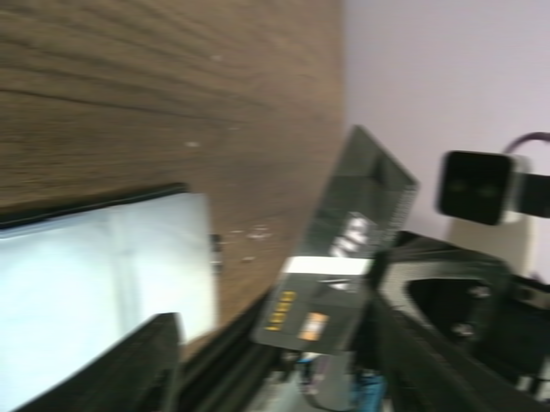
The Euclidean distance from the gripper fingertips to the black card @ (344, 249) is 5 cm.
